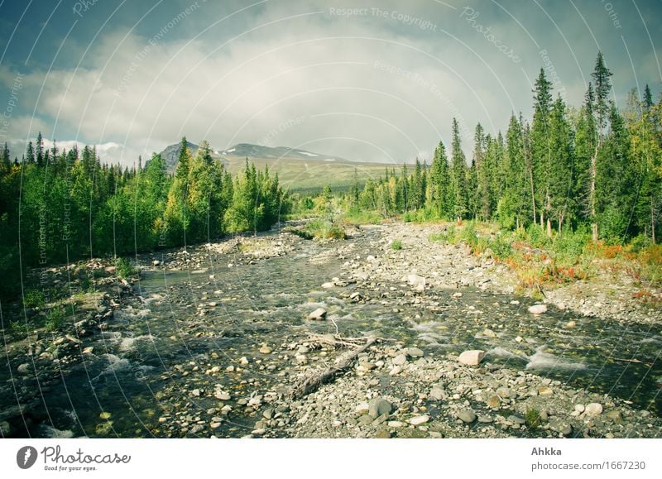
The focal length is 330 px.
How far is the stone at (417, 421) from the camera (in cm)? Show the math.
Endpoints: (408, 422), (430, 417)
Physical size: about 39.3 cm
Size in pixels = sqrt((430 - 408)^2 + (422 - 417)^2) = 23 px
Distance = focal length * physical size / size in pixels = 330 * 39.3 / 23 = 563.9 cm
